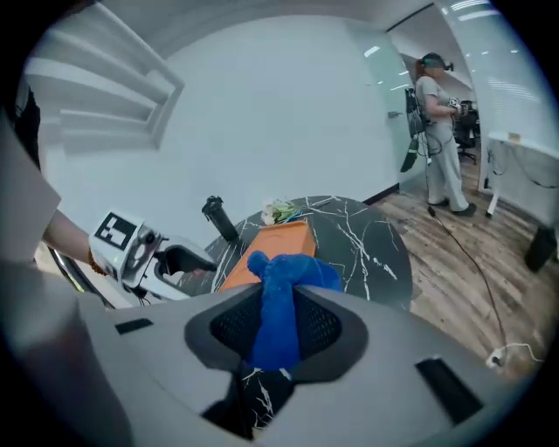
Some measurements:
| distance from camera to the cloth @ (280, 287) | 0.098 meters |
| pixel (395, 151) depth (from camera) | 1.236 meters |
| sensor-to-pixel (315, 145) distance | 1.146 meters |
